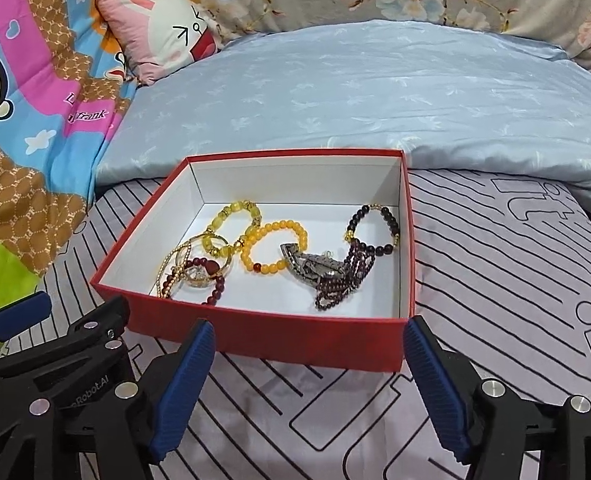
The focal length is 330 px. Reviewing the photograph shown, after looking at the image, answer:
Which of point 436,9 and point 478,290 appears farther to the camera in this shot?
point 436,9

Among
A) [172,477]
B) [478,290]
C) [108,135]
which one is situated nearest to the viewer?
[172,477]

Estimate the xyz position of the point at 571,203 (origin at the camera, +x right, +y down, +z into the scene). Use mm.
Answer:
(338, -45, 296)

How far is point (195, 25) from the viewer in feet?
2.776

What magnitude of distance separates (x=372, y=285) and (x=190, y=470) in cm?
19.6

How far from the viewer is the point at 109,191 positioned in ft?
1.489

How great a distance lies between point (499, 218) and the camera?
0.942ft

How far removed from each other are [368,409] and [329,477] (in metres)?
0.051

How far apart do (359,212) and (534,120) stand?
1.161 ft

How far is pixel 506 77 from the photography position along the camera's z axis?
53.6 centimetres

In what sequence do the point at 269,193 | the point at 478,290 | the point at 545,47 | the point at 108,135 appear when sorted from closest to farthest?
1. the point at 478,290
2. the point at 269,193
3. the point at 108,135
4. the point at 545,47

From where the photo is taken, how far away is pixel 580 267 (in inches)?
8.77

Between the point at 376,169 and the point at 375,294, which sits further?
the point at 376,169

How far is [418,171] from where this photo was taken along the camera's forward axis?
36.0 centimetres

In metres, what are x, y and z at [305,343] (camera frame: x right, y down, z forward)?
(0.006, 0.063, 0.192)

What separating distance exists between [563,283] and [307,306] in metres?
0.230

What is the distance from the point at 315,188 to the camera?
33.3 centimetres

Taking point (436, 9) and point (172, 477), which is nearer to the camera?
point (172, 477)

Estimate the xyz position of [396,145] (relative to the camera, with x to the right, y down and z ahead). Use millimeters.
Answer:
(115, -108, 353)

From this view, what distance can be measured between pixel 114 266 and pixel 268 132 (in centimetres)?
26.3

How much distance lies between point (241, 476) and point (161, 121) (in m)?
0.544

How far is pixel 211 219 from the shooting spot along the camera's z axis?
355mm

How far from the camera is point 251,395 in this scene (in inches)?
8.10
